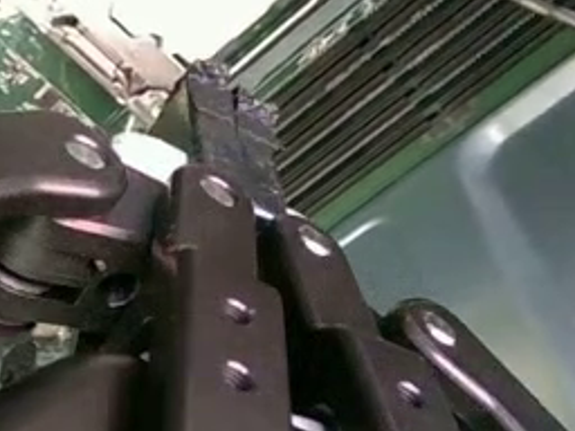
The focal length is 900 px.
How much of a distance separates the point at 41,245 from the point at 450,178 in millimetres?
173

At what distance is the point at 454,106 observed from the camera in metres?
0.26

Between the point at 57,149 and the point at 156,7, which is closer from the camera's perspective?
the point at 57,149

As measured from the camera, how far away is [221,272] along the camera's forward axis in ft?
0.33

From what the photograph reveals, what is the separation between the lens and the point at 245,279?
101 mm

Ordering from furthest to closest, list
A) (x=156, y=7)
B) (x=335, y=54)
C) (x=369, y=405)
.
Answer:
(x=335, y=54), (x=156, y=7), (x=369, y=405)

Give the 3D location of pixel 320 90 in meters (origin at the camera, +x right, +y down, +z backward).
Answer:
(0.008, -0.034, -0.250)

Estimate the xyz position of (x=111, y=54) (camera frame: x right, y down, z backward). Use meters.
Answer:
(-0.047, -0.043, -0.232)

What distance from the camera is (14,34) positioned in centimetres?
23.2

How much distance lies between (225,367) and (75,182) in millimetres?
33

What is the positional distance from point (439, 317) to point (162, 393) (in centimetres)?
5.9

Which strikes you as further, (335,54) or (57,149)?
(335,54)

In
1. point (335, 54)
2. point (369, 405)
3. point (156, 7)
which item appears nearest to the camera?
point (369, 405)

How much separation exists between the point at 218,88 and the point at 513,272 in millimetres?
97

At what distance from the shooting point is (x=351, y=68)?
247mm

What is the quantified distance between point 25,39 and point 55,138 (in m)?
0.14

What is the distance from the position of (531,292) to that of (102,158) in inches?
5.17

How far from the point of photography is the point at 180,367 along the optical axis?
0.08m

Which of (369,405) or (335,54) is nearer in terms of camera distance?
(369,405)

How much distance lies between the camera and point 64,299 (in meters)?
0.11

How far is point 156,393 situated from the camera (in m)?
0.08

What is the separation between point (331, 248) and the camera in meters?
0.13

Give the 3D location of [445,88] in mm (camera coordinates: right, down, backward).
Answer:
(43, -35, -254)
